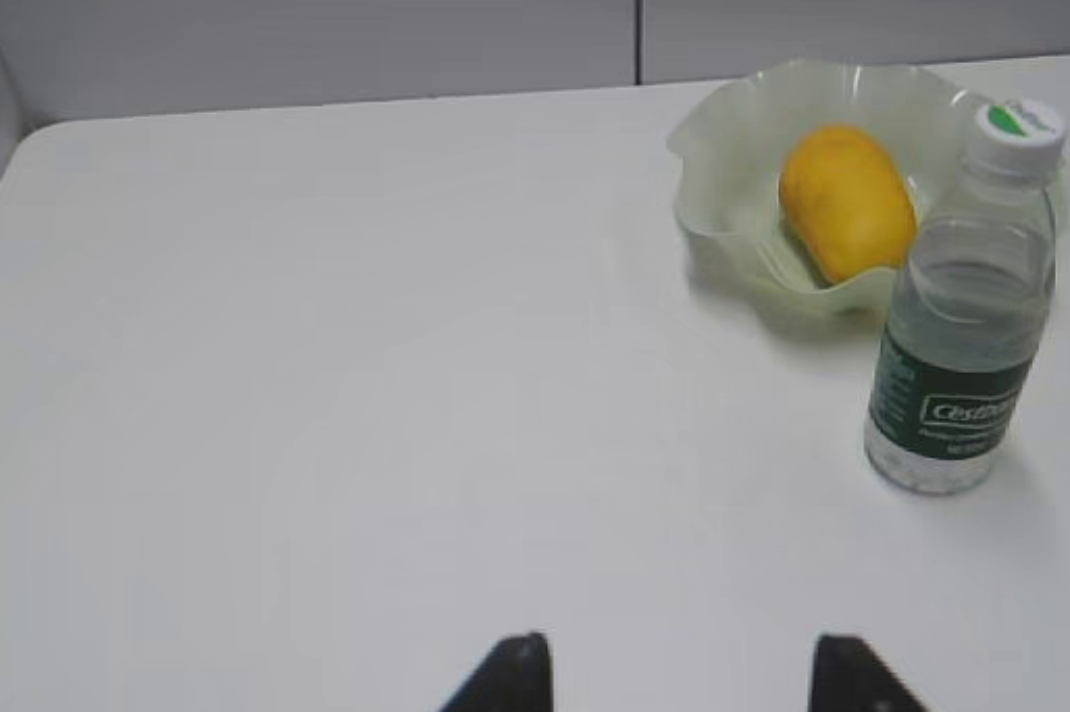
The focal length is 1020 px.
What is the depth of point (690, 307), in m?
0.547
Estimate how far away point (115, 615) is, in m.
0.413
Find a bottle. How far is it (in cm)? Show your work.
Position in the image: (973, 294)
Edge pixels: (901, 271), (1044, 318)
Size in the image = √((1044 − 901)² + (318 − 271)²) = 151 px
Physical size ≈ 5.6 cm
Depth = focal length × physical size ÷ size in the image = 1020 × 5.6 ÷ 151 = 37.8 cm
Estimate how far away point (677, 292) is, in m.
0.555
